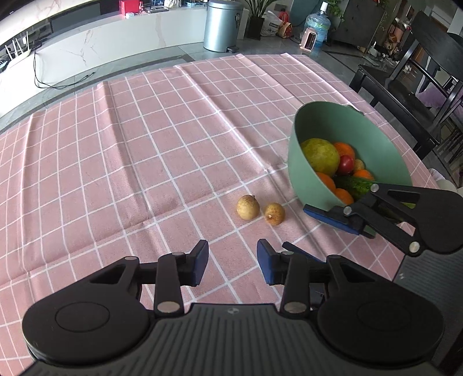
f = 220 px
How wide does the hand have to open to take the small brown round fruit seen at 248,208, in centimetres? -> 2.5
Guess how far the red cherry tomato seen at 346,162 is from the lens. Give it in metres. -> 0.266
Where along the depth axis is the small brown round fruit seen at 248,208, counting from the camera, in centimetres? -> 23.5
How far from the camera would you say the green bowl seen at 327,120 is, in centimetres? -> 29.7
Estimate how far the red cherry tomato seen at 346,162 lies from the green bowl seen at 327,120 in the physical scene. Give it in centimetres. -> 7.7
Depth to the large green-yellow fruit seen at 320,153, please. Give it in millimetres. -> 247
